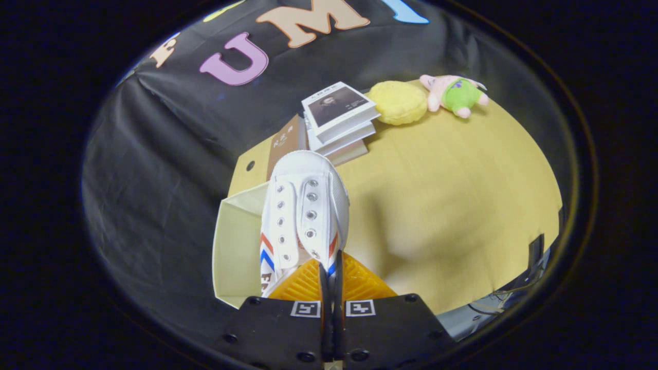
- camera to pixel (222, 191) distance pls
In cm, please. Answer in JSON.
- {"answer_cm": 81.2}
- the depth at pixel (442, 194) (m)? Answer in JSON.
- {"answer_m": 0.302}
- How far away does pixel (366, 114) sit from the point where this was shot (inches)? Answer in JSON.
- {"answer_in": 14.1}
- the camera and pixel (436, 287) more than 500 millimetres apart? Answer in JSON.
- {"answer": false}
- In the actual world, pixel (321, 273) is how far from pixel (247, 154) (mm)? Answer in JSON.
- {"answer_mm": 853}
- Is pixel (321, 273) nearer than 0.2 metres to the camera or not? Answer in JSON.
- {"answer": true}
